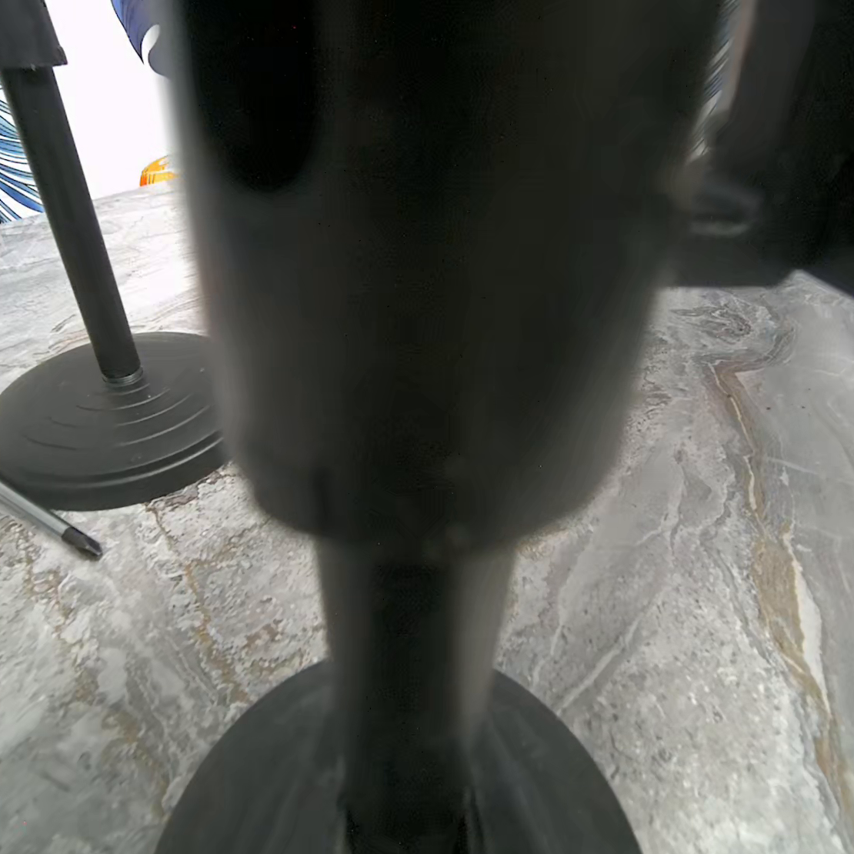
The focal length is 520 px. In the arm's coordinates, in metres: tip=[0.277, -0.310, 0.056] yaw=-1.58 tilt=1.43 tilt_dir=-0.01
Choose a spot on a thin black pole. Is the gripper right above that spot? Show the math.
Thin black pole: pixel (33, 95)
Going straight down, the gripper lands at: (404, 837)
Error right in the image ≈ -0.123 m
Error up in the image ≈ 0.142 m
Image right, in the arm's axes = (cos(yaw), sin(yaw)) = (cos(-1.58), sin(-1.58)) = (-0.009, -1.000)
Image up, in the arm's axes = (-sin(yaw), cos(yaw)) = (1.000, -0.009)
Move = error right · image right + error up · image up = -0.123 · (-0.009, -1.000) + 0.142 · (1.000, -0.009) = (0.143, 0.122) m
New position = tip + move = (0.277, -0.310) + (0.143, 0.122) = (0.420, -0.188) m
Distance to move = √(0.143² + 0.122²) = 0.188 m
Lined up (within 0.02 m)? 0.188 ≥ 0.02, so no
